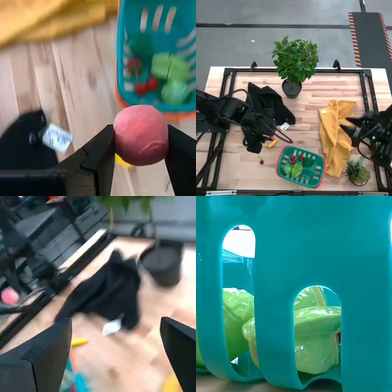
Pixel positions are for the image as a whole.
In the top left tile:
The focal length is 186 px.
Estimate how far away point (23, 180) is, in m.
0.035
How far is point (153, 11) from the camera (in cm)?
37.3
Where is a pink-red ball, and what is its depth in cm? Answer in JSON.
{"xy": [141, 132], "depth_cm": 9.4}
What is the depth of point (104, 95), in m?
0.375
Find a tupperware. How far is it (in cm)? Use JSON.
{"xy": [130, 72], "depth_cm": 36.8}
